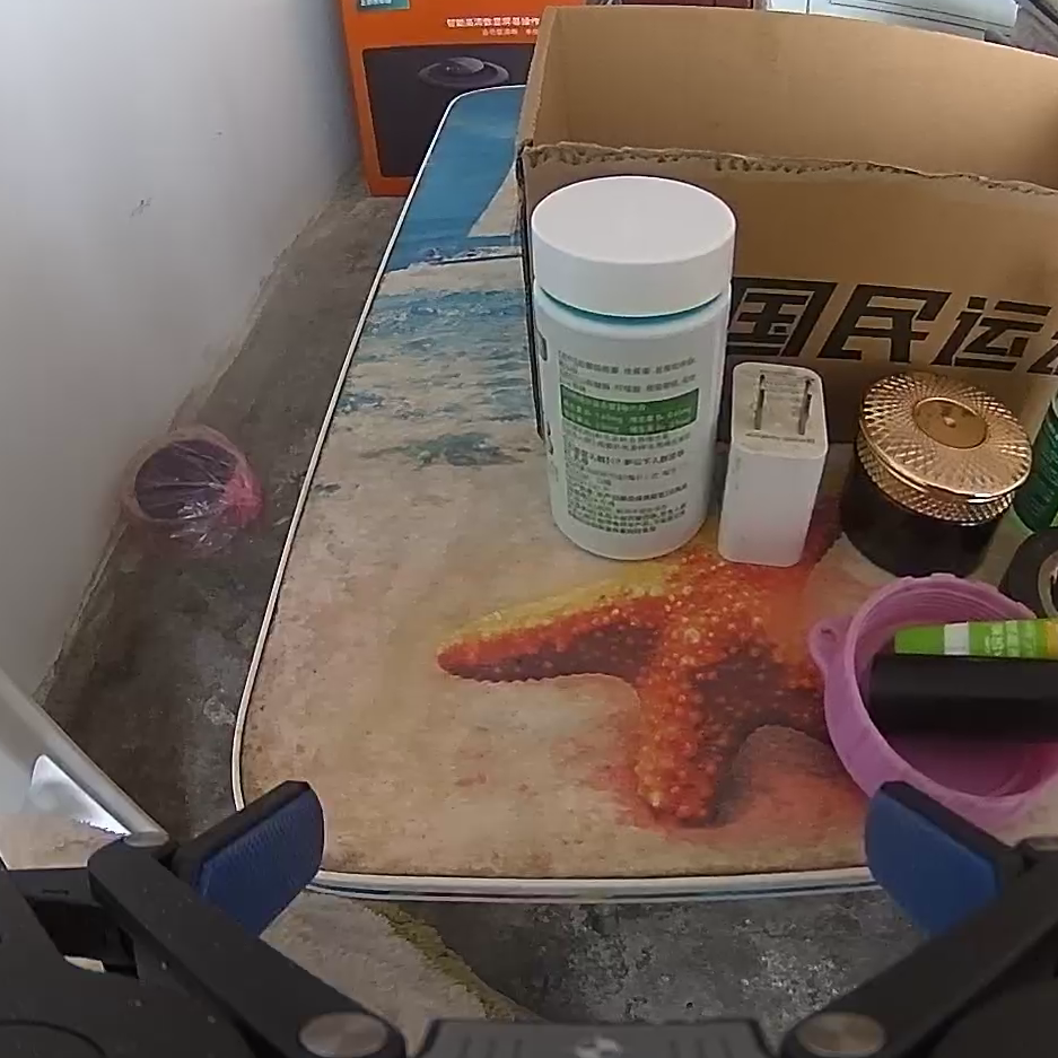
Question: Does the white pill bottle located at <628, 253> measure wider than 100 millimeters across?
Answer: No.

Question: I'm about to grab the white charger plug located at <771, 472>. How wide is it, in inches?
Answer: 1.1 inches.

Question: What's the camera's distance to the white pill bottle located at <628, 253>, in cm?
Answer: 18.8 centimeters.

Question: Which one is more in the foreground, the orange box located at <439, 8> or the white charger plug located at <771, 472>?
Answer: The white charger plug.

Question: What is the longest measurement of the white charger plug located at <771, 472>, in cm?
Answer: 6.3 centimeters.

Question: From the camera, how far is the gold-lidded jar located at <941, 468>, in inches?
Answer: 9.1 inches.

